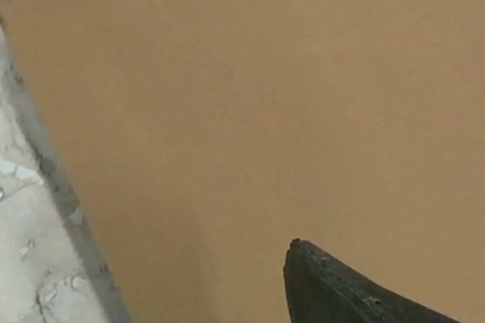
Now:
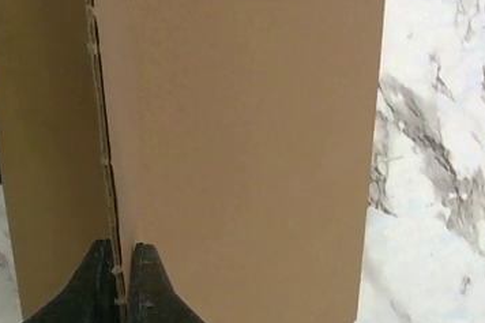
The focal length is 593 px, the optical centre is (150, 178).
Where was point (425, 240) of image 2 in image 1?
out of view
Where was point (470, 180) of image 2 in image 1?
out of view
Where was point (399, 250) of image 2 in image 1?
out of view
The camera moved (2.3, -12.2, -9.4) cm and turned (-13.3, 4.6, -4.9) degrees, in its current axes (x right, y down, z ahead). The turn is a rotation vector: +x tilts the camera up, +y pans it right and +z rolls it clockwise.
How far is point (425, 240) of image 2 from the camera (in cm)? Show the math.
Match in image 1: out of view, so can't triangulate
Estimated depth ≈ 39.6 cm
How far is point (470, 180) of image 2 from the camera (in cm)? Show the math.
Match in image 1: out of view, so can't triangulate
Estimated depth ≈ 40.2 cm
